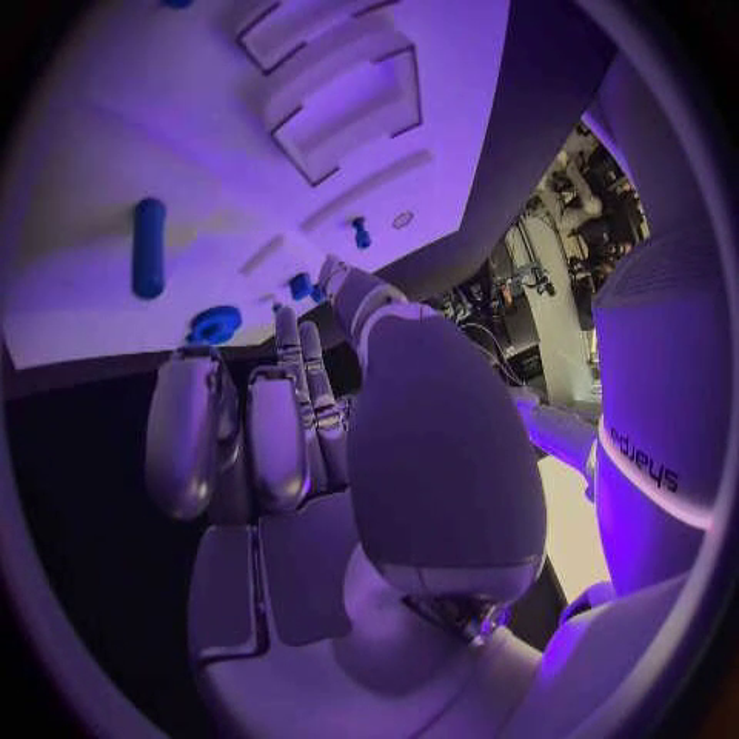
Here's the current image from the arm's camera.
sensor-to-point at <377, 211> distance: 0.16 meters
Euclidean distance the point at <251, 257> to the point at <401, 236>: 0.16 meters
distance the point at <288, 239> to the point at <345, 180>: 0.06 meters
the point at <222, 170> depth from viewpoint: 0.07 meters
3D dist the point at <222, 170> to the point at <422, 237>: 0.24 meters
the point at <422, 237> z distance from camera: 0.25 meters
